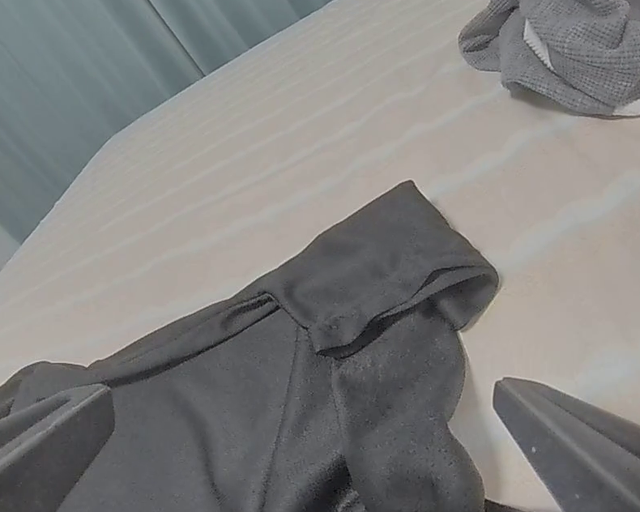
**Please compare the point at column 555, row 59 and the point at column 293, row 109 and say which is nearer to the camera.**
the point at column 555, row 59

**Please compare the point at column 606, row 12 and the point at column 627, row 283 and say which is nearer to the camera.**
the point at column 627, row 283

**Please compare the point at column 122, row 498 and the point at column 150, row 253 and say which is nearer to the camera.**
the point at column 122, row 498

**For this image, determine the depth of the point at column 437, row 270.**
0.186 m

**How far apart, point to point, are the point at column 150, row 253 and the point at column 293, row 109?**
0.248 m

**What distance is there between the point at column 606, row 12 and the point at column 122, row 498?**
0.398 m

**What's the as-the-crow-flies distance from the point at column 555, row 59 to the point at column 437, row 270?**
0.161 m

